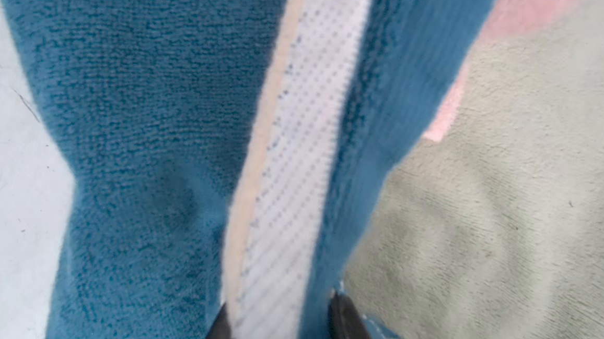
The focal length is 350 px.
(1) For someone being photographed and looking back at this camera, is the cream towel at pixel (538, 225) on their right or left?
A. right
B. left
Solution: B
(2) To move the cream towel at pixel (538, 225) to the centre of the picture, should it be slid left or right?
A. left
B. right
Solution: A
